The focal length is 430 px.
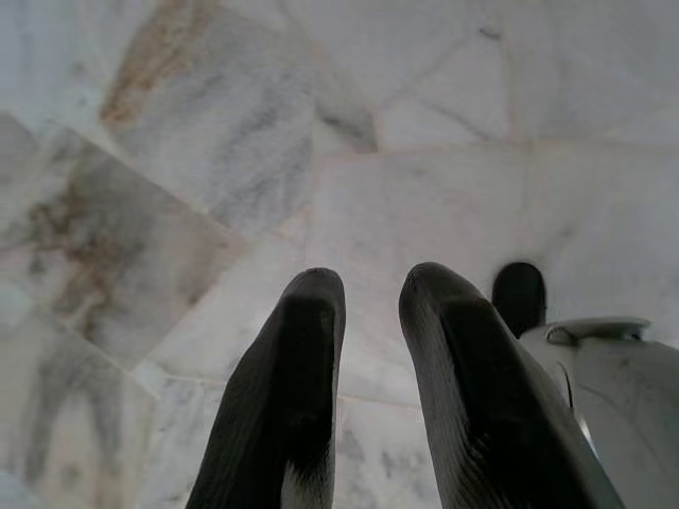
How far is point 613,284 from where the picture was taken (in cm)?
62.0

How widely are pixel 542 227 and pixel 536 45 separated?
0.886ft

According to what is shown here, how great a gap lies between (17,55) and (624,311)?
3.959 feet

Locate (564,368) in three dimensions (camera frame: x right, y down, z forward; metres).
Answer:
(0.164, 0.086, 0.318)

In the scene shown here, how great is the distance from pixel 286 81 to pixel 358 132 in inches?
5.98

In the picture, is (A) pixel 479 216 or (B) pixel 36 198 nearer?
(A) pixel 479 216

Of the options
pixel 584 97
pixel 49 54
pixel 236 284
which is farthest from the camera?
pixel 49 54

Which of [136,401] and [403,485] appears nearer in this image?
[403,485]

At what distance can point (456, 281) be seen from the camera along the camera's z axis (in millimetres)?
87

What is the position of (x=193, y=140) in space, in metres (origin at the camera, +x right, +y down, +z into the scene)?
(-0.268, -0.201, 0.777)

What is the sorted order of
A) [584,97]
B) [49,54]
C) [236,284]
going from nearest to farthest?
[584,97] → [236,284] → [49,54]

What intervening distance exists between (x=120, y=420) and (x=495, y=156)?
32.71 inches

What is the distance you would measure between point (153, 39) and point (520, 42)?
646 millimetres

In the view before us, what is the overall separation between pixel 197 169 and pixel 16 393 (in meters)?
0.619

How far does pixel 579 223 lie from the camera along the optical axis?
24.68 inches

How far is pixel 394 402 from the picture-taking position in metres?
0.684

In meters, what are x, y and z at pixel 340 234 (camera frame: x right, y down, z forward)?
(-0.004, -0.028, 0.706)

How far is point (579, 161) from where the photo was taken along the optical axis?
0.626 m

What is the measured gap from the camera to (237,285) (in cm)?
75.7

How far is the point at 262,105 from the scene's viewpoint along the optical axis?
0.734 metres

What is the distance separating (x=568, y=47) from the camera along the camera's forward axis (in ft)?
2.057

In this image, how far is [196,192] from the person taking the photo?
77.7 cm
